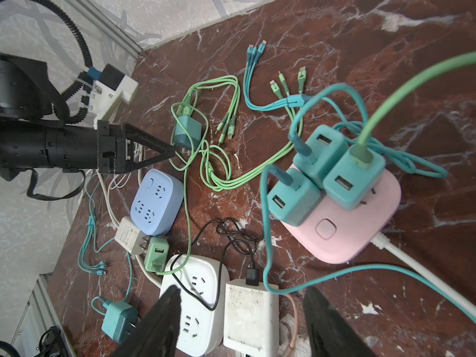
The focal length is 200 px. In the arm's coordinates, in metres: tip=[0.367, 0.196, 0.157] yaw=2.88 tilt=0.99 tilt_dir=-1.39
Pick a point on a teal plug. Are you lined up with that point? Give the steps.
Teal plug: pixel (327, 142)
Going straight down, the gripper lands at: (314, 278)
Error right in the picture ≈ 0.043 m
Error up in the picture ≈ 0.098 m
Picture right, in the arm's axes = (cos(yaw), sin(yaw)) = (cos(2.88), sin(2.88)) = (-0.966, 0.259)
Picture up, in the arm's axes = (-sin(yaw), cos(yaw)) = (-0.259, -0.966)
Move = error right × picture right + error up × picture up = 0.043 × (-0.966, 0.259) + 0.098 × (-0.259, -0.966) = (-0.067, -0.084) m
Goal = tip + move = (0.367, 0.196) + (-0.067, -0.084) = (0.300, 0.112) m
Distance to move = √((-0.067)² + (-0.084)²) = 0.107 m
Lined up (within 0.02 m)? 0.107 ≥ 0.02, so no
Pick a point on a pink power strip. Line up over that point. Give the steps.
Pink power strip: pixel (334, 232)
Going straight down, the gripper lands at: (314, 278)
Error right in the picture ≈ 0.031 m
Error up in the picture ≈ 0.038 m
Picture right, in the arm's axes = (cos(yaw), sin(yaw)) = (cos(2.88), sin(2.88)) = (-0.966, 0.259)
Picture up, in the arm's axes = (-sin(yaw), cos(yaw)) = (-0.259, -0.966)
Move = error right × picture right + error up × picture up = 0.031 × (-0.966, 0.259) + 0.038 × (-0.259, -0.966) = (-0.040, -0.029) m
Goal = tip + move = (0.367, 0.196) + (-0.040, -0.029) = (0.327, 0.167) m
Distance to move = √((-0.040)² + (-0.029)²) = 0.049 m
Lined up to begin with (within 0.02 m)? 0.049 ≥ 0.02, so no
